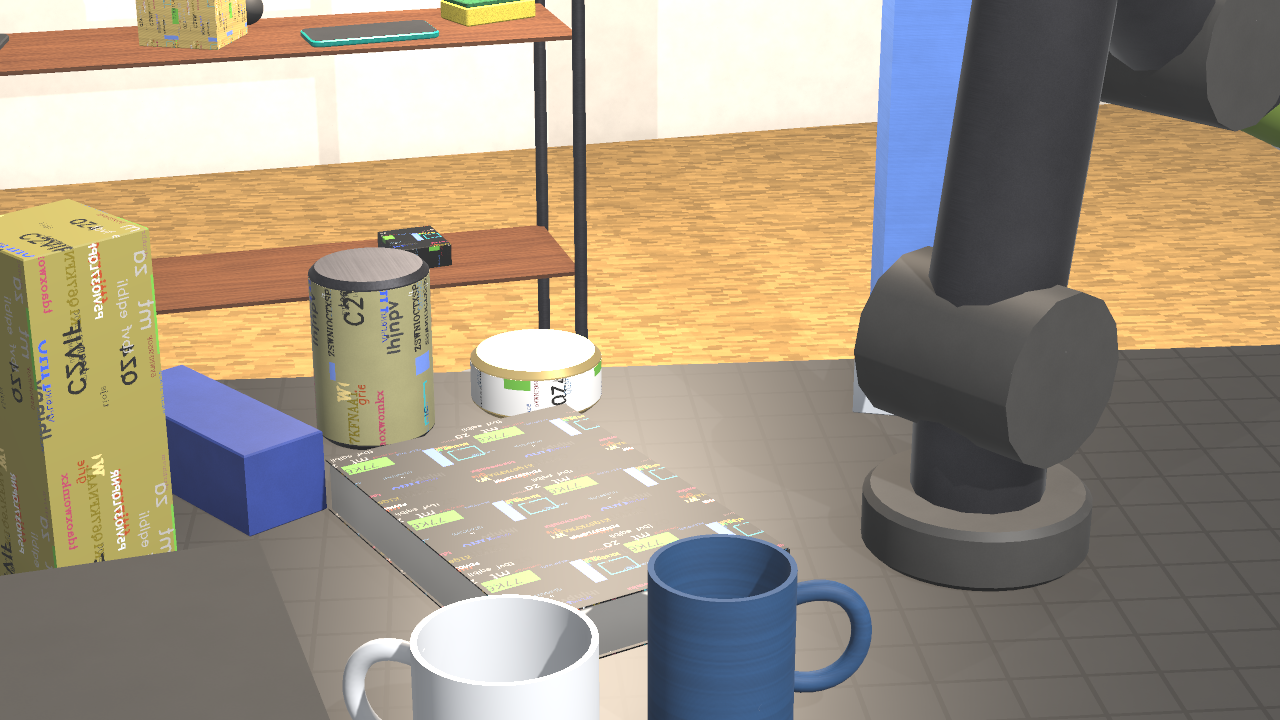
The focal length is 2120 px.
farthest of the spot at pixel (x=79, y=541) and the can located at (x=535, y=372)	the can located at (x=535, y=372)
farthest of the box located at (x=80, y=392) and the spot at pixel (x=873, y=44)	the spot at pixel (x=873, y=44)
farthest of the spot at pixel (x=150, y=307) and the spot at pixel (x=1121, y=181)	the spot at pixel (x=1121, y=181)
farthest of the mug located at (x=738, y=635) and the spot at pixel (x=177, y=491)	the spot at pixel (x=177, y=491)
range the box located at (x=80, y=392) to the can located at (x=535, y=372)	36cm
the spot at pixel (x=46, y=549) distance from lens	107cm
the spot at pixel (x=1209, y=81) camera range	120cm
